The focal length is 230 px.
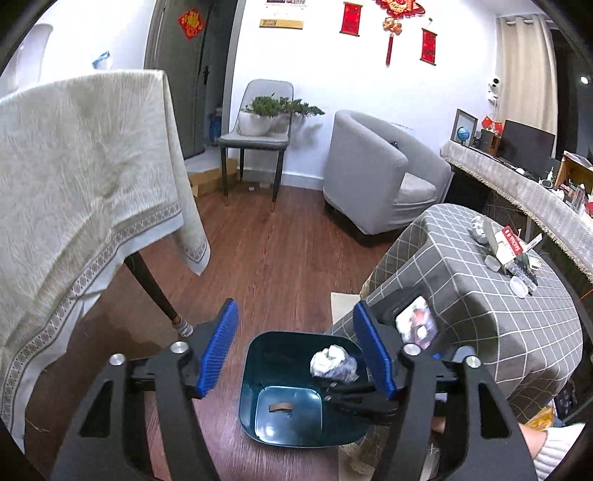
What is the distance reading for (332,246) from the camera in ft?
3.82

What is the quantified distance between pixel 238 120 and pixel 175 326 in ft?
3.99

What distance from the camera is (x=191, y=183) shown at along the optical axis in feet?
5.09

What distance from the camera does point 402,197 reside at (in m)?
1.03

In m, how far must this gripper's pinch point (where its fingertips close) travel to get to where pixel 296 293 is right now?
0.77

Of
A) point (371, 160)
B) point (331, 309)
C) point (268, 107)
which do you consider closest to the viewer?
point (331, 309)

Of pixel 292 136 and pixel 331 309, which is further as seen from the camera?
pixel 292 136

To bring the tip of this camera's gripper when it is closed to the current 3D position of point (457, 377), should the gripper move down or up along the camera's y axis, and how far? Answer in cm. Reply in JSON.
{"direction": "down", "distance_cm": 1.8}

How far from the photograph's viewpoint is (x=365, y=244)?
1.24 m

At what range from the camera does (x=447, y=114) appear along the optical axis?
1.30 meters

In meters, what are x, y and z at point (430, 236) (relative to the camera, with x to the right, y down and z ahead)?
(0.208, -0.013, 0.305)

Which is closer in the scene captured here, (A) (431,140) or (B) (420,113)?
(B) (420,113)

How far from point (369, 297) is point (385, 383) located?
1.121ft

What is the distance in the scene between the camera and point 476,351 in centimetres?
19.2

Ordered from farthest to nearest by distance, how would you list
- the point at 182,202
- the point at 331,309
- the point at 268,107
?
the point at 268,107, the point at 331,309, the point at 182,202

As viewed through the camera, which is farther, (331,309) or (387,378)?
(331,309)

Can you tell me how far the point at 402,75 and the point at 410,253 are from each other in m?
1.59

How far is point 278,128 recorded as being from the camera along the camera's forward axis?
4.581 ft

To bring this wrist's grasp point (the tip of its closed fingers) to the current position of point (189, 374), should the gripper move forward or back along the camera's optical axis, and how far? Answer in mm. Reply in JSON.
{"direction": "back", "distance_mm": 62}

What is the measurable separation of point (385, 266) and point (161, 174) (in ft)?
1.61

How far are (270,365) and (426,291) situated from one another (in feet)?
1.29

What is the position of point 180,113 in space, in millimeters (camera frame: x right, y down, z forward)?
(-1178, -1359, 1854)

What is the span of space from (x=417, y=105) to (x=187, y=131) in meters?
2.25

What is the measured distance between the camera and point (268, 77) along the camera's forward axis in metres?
1.31

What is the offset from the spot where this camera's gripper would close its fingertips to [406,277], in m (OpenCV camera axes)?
(0.171, 0.015, 0.187)

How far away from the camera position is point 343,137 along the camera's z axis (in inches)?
43.29

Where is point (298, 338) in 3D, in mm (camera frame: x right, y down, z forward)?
(8, 185, 423)
